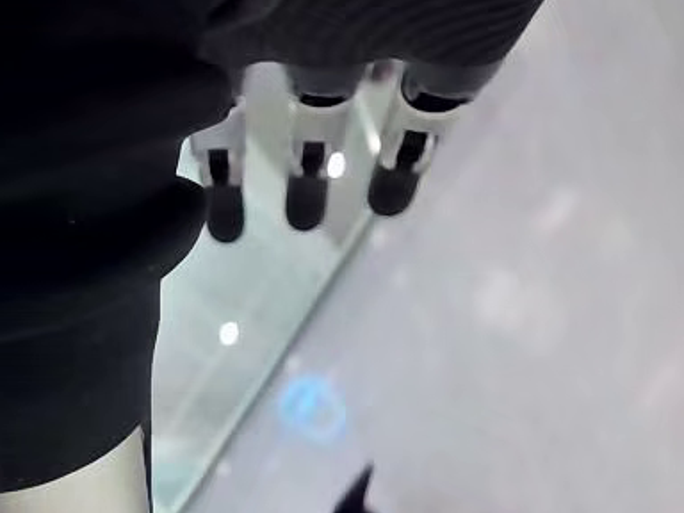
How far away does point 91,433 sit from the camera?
67mm

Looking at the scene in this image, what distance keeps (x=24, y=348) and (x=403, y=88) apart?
105mm

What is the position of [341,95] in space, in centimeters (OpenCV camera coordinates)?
(-0.1, -4.1, 14.0)

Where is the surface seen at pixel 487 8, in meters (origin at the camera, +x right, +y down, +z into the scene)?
(0.022, -0.038, 0.090)

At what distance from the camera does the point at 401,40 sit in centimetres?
9.3

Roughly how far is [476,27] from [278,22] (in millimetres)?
33

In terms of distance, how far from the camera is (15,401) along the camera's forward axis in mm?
59

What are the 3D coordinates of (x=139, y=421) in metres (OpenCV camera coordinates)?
(-0.030, 0.024, 0.076)

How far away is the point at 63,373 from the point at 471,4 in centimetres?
7.9

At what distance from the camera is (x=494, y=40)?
10.1cm

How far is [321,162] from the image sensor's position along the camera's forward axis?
18.7 cm

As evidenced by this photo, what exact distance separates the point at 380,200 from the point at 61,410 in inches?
5.69

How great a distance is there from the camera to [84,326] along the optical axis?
0.195ft

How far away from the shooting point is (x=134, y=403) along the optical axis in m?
0.072

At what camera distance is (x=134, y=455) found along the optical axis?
3.00 inches

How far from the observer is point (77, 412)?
0.064 meters
